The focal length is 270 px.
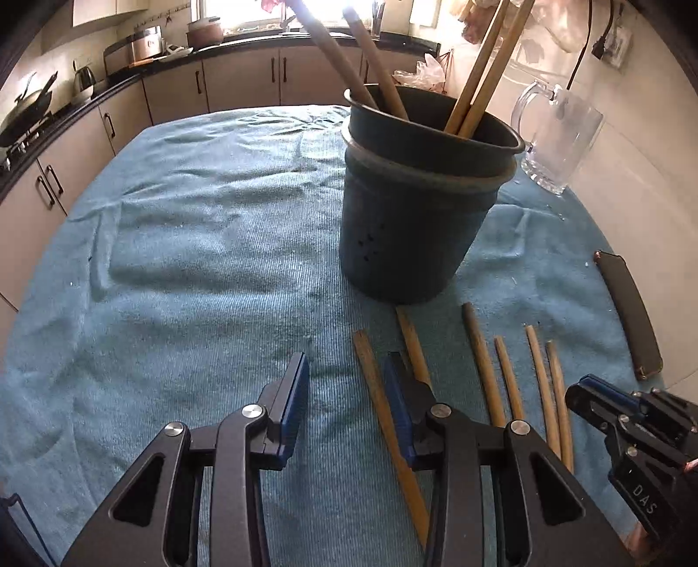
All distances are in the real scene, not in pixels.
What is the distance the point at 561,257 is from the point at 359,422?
242mm

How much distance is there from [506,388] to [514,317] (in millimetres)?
52

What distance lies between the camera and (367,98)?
9.4cm

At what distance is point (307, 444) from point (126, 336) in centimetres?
12.4

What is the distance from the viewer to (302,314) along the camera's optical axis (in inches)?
5.64

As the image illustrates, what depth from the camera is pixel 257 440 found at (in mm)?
68

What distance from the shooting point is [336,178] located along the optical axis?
217 mm

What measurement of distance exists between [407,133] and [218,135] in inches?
11.31

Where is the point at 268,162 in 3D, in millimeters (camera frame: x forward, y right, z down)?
(226, -75, -121)

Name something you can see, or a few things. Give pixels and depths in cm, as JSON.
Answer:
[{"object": "blue towel", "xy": [196, 244], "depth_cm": 16.3}, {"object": "dark utensil holder", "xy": [415, 205], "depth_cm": 9.7}]

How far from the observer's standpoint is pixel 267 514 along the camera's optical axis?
3.39 inches

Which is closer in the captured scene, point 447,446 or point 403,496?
point 447,446

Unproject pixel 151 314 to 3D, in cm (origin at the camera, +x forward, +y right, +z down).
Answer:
(13.1, -11.9, 1.4)

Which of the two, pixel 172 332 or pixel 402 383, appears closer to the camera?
pixel 402 383

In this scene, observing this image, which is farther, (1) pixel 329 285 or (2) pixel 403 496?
(1) pixel 329 285

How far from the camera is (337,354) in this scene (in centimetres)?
13.4

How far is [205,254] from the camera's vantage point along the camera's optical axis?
15.9cm

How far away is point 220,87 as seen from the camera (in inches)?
34.99
